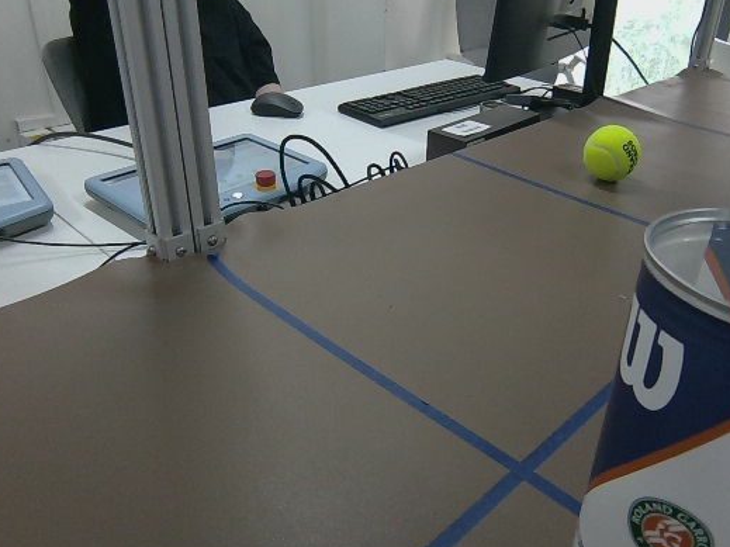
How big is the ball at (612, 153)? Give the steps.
Real size ≈ 6.6 cm
Endpoints: (584, 153), (640, 153)
Apparent size = 640 - 584 = 56 px
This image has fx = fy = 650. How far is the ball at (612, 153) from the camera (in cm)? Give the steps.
Depth = focal length · real size / apparent size = 650 · 6.6 / 56 = 76.6 cm
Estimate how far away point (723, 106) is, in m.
1.137
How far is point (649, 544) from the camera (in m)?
0.232
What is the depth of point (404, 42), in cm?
248.5
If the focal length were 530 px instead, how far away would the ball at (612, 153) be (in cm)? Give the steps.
Depth = focal length · real size / apparent size = 530 · 6.6 / 56 = 62.5 cm
